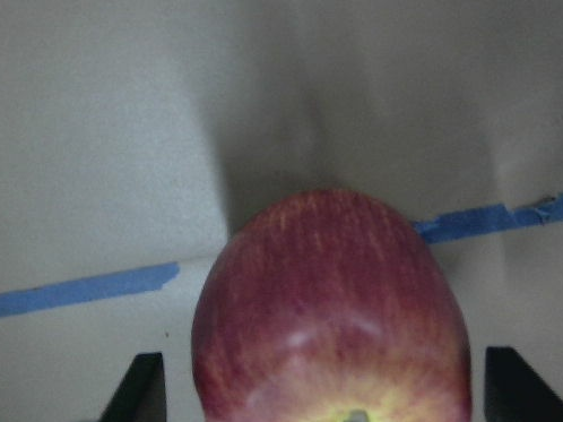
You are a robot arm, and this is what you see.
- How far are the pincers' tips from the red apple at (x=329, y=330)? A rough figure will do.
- 2 in
